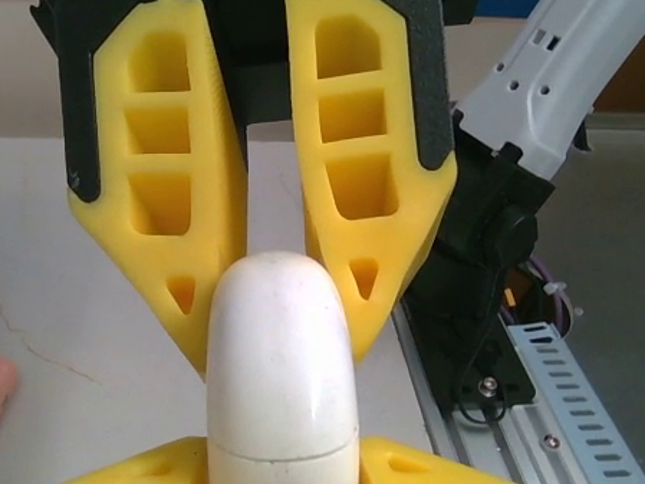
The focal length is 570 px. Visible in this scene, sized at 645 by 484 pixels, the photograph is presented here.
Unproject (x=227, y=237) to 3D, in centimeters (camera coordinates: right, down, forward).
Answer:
(-1.6, -0.1, 9.6)

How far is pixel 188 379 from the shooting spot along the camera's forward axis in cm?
37.8

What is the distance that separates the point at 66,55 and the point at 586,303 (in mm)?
491

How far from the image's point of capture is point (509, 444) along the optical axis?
0.375m

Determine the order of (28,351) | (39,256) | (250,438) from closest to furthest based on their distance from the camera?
(250,438)
(28,351)
(39,256)

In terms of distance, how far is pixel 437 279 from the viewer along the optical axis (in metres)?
0.410

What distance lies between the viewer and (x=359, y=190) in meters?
0.099

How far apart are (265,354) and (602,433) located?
39.1 cm

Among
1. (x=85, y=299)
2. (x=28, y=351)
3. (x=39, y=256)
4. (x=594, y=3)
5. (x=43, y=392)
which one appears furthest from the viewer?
(x=39, y=256)

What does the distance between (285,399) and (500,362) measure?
37.5cm

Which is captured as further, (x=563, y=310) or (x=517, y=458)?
(x=563, y=310)

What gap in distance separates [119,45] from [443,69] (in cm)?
5.4

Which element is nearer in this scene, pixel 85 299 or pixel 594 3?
pixel 594 3

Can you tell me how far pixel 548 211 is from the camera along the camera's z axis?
0.592 metres

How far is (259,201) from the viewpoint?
0.543 metres

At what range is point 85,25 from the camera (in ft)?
0.309

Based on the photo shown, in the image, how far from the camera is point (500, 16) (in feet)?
2.117

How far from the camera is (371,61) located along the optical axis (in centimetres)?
10.0

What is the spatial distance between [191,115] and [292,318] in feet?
0.132

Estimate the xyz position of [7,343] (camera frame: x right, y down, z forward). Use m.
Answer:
(-0.222, 0.072, 0.378)

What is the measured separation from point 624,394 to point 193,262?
426 millimetres

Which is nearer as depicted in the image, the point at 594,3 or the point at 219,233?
the point at 219,233

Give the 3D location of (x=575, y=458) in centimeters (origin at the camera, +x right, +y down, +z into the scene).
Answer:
(16.1, 13.9, 37.2)
